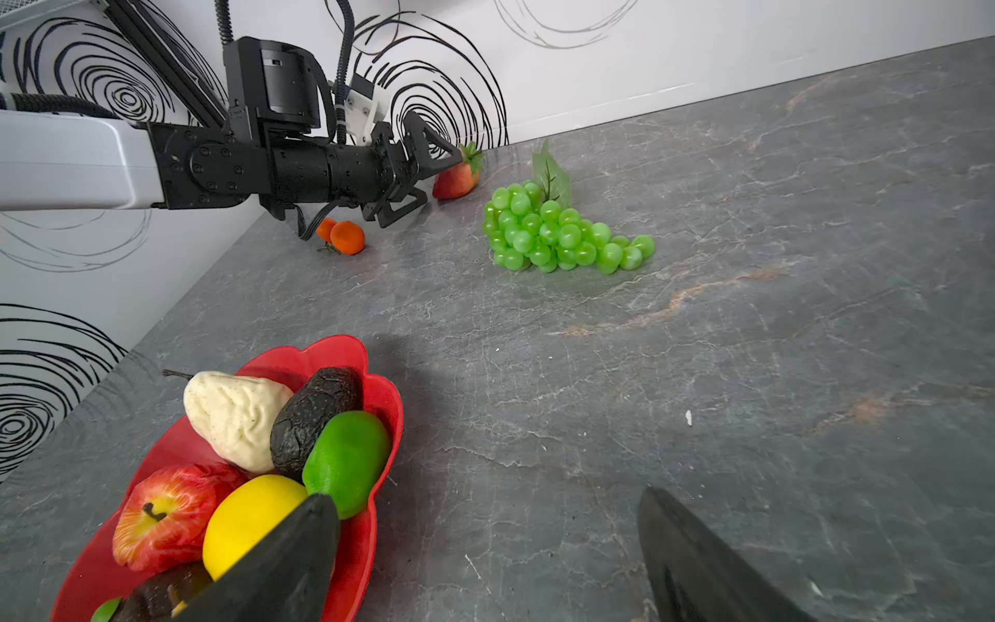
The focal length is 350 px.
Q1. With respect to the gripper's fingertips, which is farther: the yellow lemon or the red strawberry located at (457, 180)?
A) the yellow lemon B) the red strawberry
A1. B)

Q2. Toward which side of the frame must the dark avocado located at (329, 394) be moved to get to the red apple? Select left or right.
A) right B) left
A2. B)

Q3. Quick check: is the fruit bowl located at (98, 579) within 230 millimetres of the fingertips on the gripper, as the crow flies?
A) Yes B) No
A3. B)

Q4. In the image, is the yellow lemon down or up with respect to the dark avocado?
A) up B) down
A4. B)

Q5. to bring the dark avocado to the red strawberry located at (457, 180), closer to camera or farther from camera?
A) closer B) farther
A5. B)

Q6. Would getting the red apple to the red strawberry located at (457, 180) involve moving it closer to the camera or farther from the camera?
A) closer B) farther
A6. B)

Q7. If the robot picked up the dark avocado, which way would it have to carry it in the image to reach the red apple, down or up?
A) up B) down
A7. B)

